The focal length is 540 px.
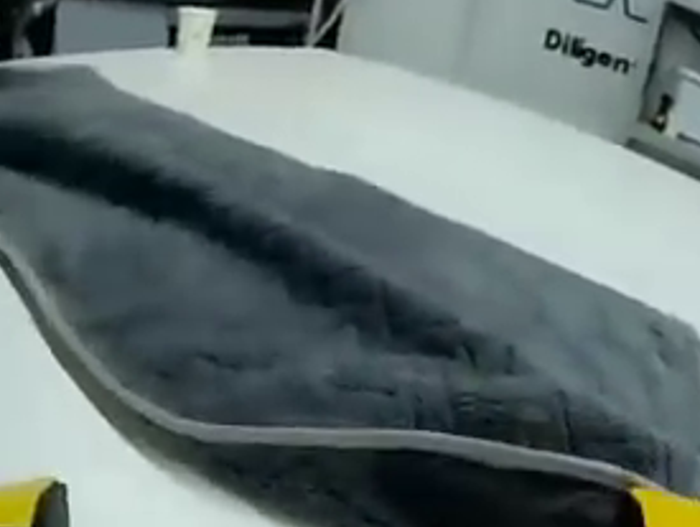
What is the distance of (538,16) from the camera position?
8.072 feet

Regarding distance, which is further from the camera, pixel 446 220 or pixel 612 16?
pixel 612 16

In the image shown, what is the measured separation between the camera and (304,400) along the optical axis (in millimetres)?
208

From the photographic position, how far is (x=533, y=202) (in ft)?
1.69

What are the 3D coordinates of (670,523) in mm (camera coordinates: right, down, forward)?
(63, 51, 83)

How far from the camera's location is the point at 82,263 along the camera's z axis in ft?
0.85

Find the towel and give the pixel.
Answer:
(322, 304)

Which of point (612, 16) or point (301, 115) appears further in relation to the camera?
point (612, 16)

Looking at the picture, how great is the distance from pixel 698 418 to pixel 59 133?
0.44 meters

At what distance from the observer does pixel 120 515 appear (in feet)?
0.49

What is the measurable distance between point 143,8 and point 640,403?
8.497ft

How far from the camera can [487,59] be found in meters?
2.67

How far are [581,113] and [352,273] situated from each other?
2.65 meters

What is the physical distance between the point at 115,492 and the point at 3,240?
0.598ft

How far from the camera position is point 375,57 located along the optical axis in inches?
113.73

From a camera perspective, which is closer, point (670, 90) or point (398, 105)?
point (398, 105)

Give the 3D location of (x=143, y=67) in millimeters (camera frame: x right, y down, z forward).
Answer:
(-321, -307, 761)

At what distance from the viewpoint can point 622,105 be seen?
237.3cm
